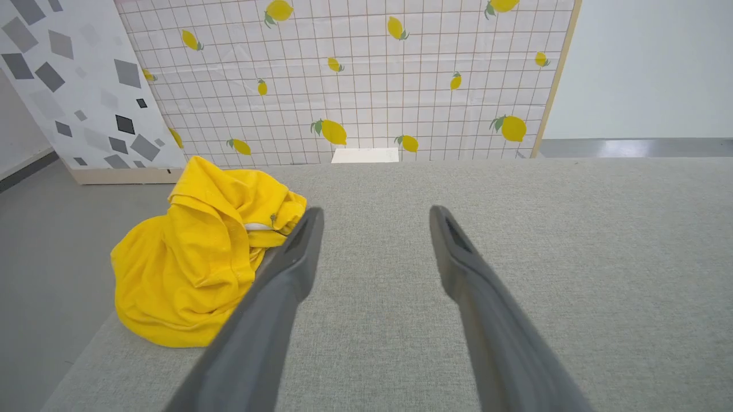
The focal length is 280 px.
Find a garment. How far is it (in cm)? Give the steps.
Location: (186, 256)
Opposite edges: (135, 332), (253, 170)
Size in the image = √((253 − 135)² + (332 − 170)²) = 200 px
Physical size ≈ 17.1 cm
Distance = focal length × physical size / size in the image = 280 × 17.1 / 200 = 23.9 cm
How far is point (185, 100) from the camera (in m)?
0.909
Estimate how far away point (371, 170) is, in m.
0.432
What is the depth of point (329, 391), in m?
0.191
